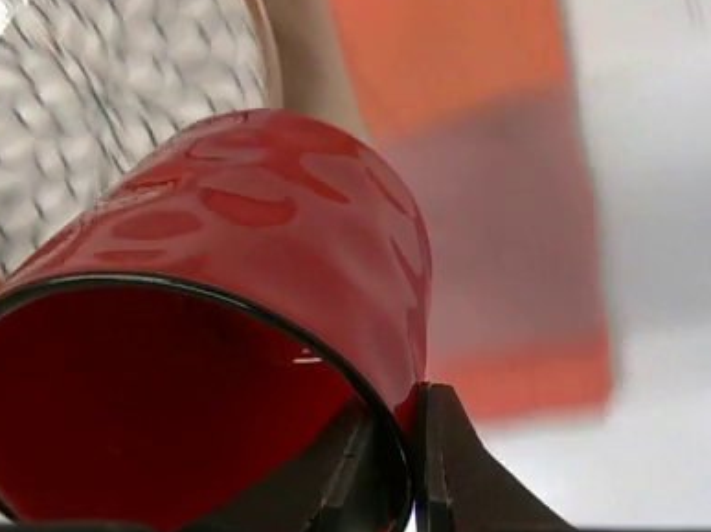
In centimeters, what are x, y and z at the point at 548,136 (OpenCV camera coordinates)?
(8.2, -5.5, 30.4)

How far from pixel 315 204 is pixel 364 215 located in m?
0.012

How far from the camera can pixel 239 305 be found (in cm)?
11.4

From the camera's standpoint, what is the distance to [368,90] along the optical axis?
0.323 m

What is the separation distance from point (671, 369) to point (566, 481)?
73 millimetres

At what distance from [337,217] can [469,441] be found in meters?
0.051

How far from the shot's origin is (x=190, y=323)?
19.3cm

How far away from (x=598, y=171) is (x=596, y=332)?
0.070m

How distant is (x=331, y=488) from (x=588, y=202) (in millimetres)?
245

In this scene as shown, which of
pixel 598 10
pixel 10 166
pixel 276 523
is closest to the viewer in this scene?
pixel 276 523

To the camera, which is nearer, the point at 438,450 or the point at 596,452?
the point at 438,450

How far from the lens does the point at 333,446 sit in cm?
10.7

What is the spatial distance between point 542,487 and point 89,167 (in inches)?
10.52

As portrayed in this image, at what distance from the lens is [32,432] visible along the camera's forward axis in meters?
0.149

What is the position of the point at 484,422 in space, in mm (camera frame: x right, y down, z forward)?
(58, 71, 320)

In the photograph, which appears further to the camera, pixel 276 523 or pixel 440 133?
pixel 440 133

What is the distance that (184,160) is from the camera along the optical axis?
14.6 cm

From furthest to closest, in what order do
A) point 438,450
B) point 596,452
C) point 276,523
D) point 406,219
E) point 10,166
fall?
point 10,166, point 596,452, point 406,219, point 438,450, point 276,523

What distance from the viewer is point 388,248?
0.478 feet

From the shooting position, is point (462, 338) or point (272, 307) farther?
point (462, 338)

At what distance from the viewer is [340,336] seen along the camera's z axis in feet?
0.396

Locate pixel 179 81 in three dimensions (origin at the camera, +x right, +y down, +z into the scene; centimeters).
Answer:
(-8.0, -8.4, 34.7)

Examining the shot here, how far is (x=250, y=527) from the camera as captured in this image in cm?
7.7
